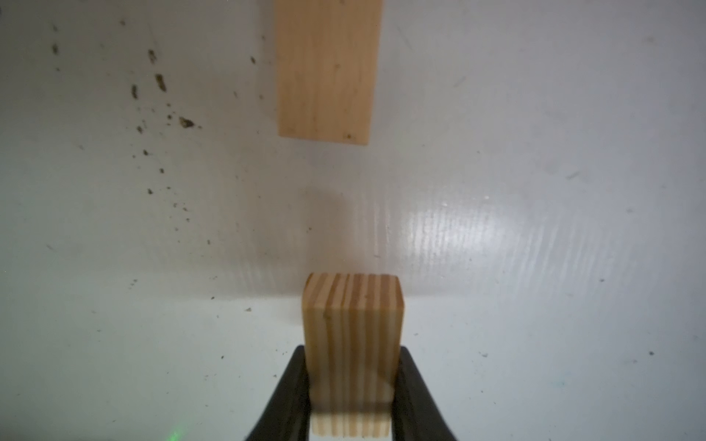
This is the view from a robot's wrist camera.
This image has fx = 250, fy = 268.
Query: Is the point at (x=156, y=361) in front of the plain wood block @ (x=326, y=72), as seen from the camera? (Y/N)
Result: N
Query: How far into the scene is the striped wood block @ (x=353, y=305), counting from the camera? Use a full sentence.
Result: The distance between the lens and the striped wood block @ (x=353, y=305) is 6.9 centimeters.
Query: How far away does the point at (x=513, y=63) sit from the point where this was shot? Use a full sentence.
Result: In this image, the depth of the point at (x=513, y=63) is roughly 8.1 centimeters.
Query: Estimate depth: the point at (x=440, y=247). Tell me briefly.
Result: The depth at the point at (x=440, y=247) is 10.6 centimeters.
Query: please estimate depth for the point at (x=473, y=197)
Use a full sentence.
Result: From where the picture was taken, the point at (x=473, y=197) is about 9.8 centimeters away.
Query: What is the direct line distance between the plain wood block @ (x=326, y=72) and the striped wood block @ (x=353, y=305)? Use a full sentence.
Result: Measured in 3D, the distance from the plain wood block @ (x=326, y=72) to the striped wood block @ (x=353, y=305) is 6.3 centimeters.
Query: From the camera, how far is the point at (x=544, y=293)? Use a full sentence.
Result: The estimated depth of the point at (x=544, y=293) from the camera is 11.4 centimeters.
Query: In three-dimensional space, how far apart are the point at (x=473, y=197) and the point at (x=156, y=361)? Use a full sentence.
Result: The point at (x=473, y=197) and the point at (x=156, y=361) are 17.8 centimeters apart.
